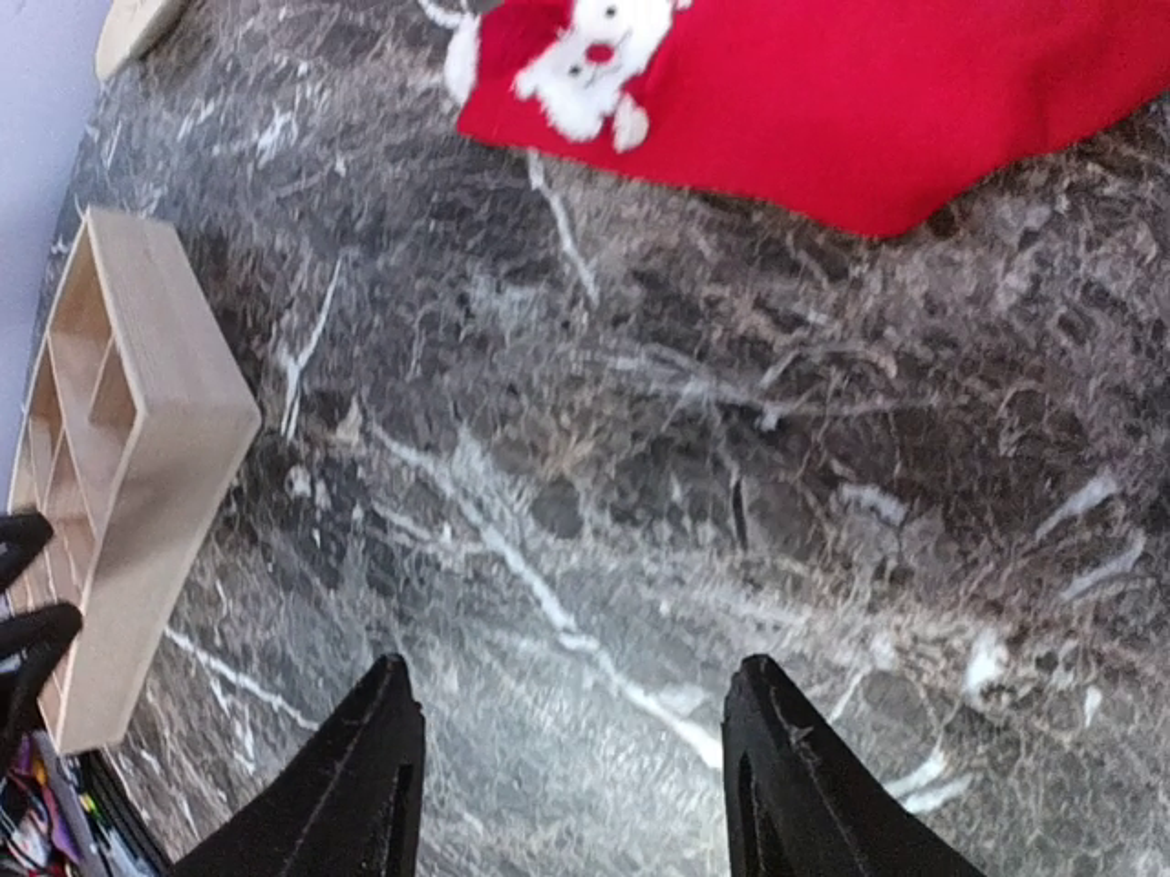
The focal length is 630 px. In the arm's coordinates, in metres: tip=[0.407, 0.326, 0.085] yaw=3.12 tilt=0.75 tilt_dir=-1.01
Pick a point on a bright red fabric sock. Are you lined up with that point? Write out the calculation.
Bright red fabric sock: at (854, 114)
Going straight down, the gripper lands at: (715, 565)
Error right in the picture ≈ 0.039 m
Error up in the picture ≈ 0.101 m
Picture right, in the arm's axes = (cos(yaw), sin(yaw)) = (cos(3.12), sin(3.12)) = (-1.000, 0.022)
Picture up, in the arm's axes = (-sin(yaw), cos(yaw)) = (-0.022, -1.000)
Move = error right × picture right + error up × picture up = 0.039 × (-1.000, 0.022) + 0.101 × (-0.022, -1.000) = (-0.041, -0.100) m
Goal = tip + move = (0.407, 0.326) + (-0.041, -0.100) = (0.366, 0.226) m
Length of the move = √((-0.041)² + (-0.100)²) = 0.108 m
Lined up (within 0.02 m)? 0.108 ≥ 0.02, so no
